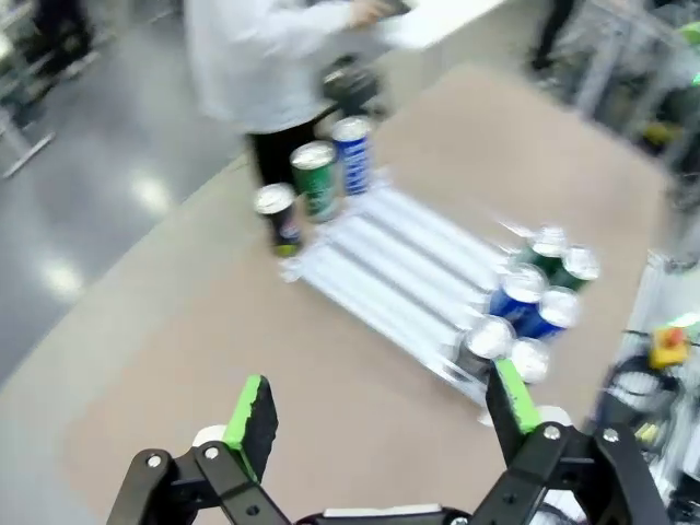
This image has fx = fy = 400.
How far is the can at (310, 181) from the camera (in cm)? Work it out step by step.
True size ≈ 5.8 cm
Endpoints: (296, 182), (335, 180)
Apparent size = √((335 - 296)² + (182 - 180)²) = 39 px
Depth = focal length × true size / apparent size = 400 × 5.8 / 39 = 59.5 cm
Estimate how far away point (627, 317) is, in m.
0.547
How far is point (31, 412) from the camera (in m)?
1.291
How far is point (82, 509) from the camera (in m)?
1.092
